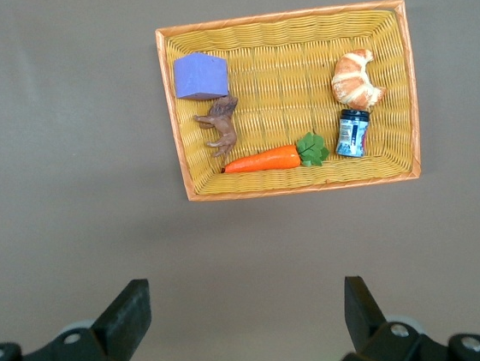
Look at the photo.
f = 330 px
How far does the hand need to go straight ahead to be even with the orange carrot @ [261, 158]?
Answer:
16.7 inches more.
